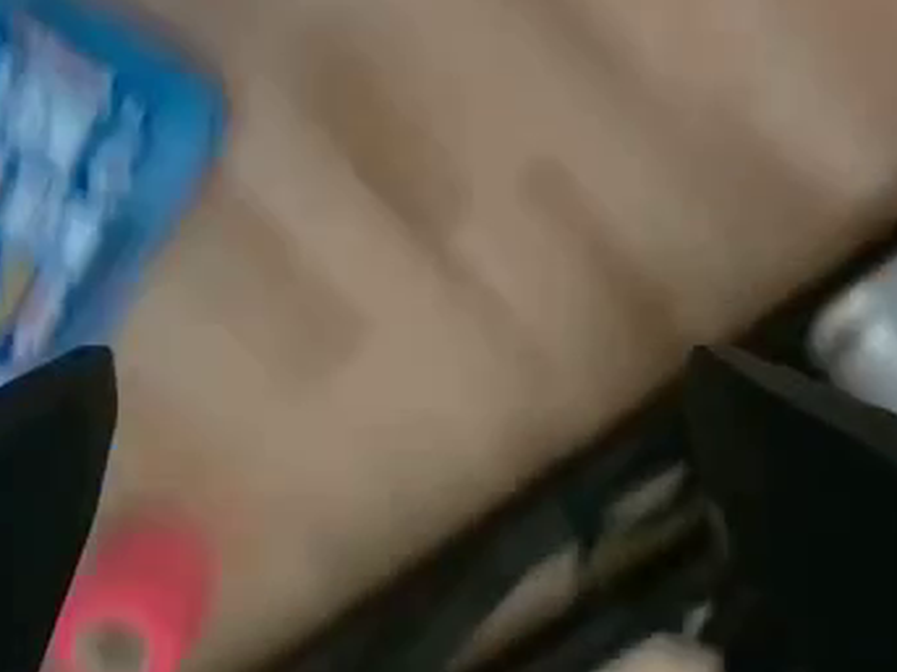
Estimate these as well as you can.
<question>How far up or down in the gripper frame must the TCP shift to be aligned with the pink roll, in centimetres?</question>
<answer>18.5 down</answer>
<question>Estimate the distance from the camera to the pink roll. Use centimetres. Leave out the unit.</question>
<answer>32.3</answer>
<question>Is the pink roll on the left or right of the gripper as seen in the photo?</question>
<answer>left</answer>
